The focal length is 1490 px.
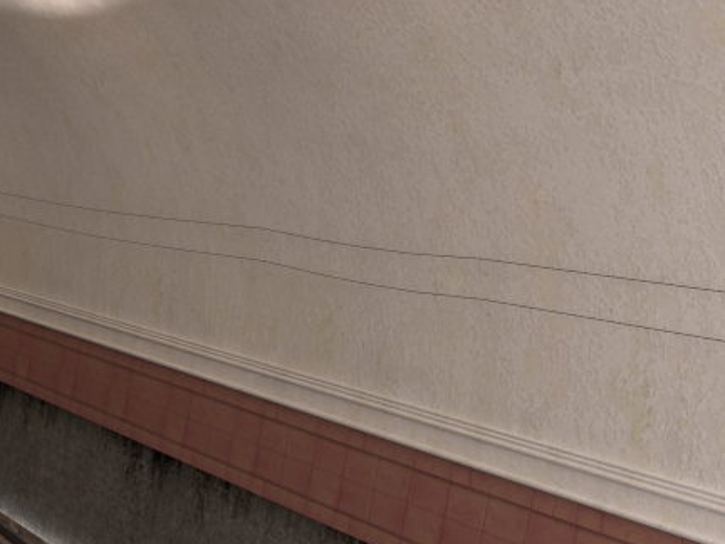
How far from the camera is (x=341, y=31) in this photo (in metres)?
8.78

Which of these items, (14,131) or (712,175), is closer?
(712,175)

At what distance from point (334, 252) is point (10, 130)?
593 centimetres

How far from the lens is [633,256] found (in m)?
7.39

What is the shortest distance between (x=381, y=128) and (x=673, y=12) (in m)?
2.92

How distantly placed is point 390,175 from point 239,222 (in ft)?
7.53

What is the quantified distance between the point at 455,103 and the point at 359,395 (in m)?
2.32

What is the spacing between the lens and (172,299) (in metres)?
12.3

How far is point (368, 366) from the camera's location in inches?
382

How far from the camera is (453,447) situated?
8775 mm

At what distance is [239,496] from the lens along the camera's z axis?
11.2 m

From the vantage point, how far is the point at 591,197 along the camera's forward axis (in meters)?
7.55

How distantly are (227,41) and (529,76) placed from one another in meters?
3.07

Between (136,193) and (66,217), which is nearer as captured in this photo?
(136,193)

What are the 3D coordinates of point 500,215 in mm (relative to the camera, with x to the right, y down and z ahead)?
(770, -313, 8302)

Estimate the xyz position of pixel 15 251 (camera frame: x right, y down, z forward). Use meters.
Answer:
(-3.46, -0.19, 15.58)

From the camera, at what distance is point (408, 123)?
876cm

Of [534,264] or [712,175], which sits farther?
[534,264]

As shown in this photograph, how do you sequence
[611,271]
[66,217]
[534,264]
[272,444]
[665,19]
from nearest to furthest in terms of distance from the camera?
[665,19] → [611,271] → [534,264] → [272,444] → [66,217]

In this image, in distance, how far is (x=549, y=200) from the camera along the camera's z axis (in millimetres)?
7870

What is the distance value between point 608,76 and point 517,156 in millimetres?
1052

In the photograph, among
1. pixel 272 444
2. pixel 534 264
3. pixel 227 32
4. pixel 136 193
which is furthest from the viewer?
pixel 136 193

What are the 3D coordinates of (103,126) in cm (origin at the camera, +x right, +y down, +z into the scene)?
(-213, -119, 1284)
